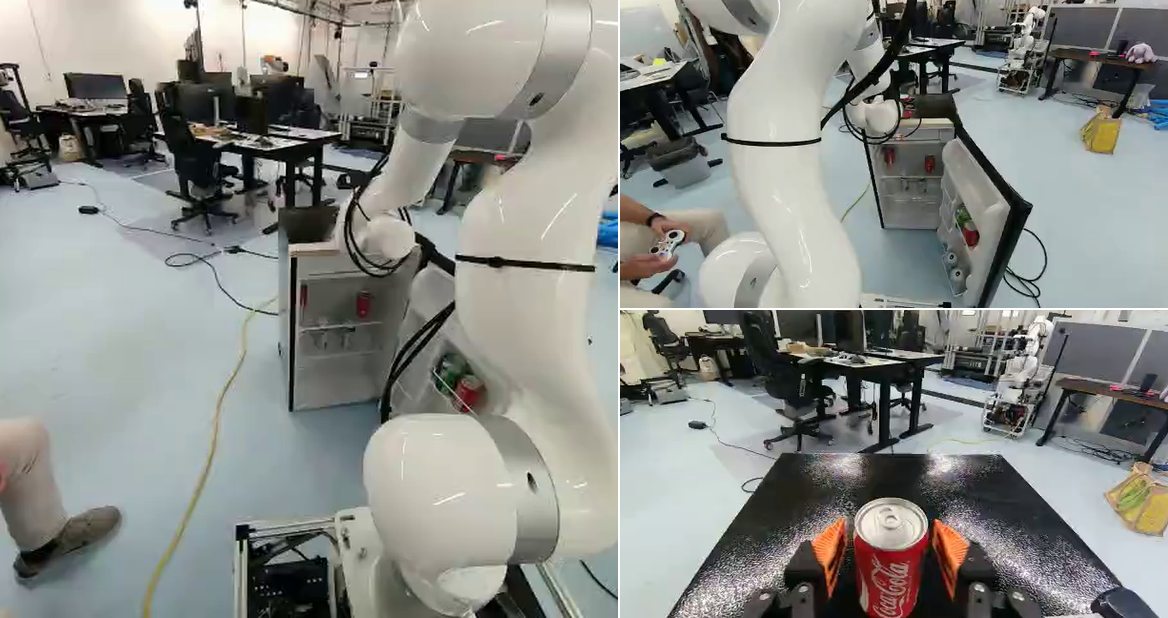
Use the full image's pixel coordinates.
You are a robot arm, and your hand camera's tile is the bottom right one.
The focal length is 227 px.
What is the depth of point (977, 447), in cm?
247.8
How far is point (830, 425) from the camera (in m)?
2.750
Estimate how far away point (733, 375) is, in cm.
448.3
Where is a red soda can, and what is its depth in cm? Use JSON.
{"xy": [893, 581], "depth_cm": 16.5}
